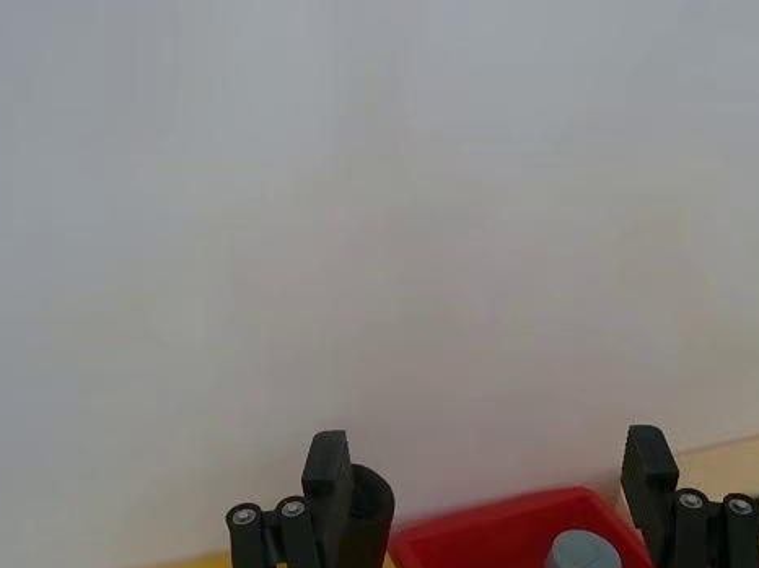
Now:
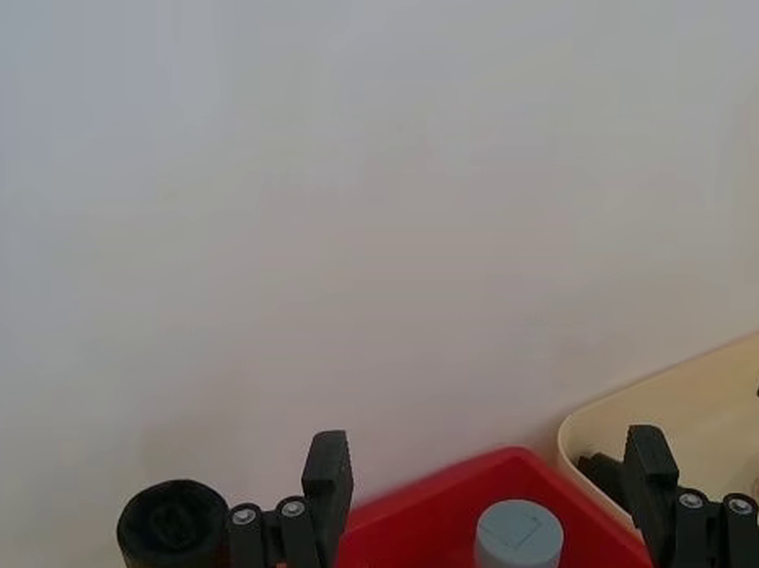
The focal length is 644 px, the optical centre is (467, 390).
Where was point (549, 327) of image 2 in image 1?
[631, 393]
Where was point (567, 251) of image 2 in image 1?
[659, 334]
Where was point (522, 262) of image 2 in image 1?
[623, 338]
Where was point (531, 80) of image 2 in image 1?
[662, 203]
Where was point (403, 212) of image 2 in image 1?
[546, 288]
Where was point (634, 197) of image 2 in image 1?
[721, 299]
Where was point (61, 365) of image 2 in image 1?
[284, 364]
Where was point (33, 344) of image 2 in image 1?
[273, 346]
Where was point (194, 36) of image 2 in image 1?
[441, 151]
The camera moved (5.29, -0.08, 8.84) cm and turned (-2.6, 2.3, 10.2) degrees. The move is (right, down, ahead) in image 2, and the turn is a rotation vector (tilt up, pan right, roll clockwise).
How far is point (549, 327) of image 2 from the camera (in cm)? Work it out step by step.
Same point in image 1: (631, 393)
Lens distortion: small
Without the rotation = (631, 393) rotated by (2.6, -2.3, -10.2) degrees = (600, 337)
Shift in x = 600 − 549 = 51 px
Pixels from centre = 600 − 467 = 133 px
Depth = (focal length × move right − pixels from centre × move ahead) ÷ shift = (644 × 5.29 − 133 × 8.84) ÷ 51 = (3406.76 − 1175.72) ÷ 51 = 2231.04 ÷ 51 = 43.7 cm
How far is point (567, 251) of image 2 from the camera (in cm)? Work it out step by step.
Same point in image 1: (659, 334)
Lens distortion: small
Without the rotation = (659, 334) rotated by (2.6, -2.3, -10.2) degrees = (617, 275)
Shift in x = 617 − 567 = 50 px
Pixels from centre = 617 − 467 = 150 px
Depth = (focal length × move right − pixels from centre × move ahead) ÷ shift = (644 × 5.29 − 150 × 8.84) ÷ 50 = (3406.76 − 1326) ÷ 50 = 2080.76 ÷ 50 = 41.6 cm
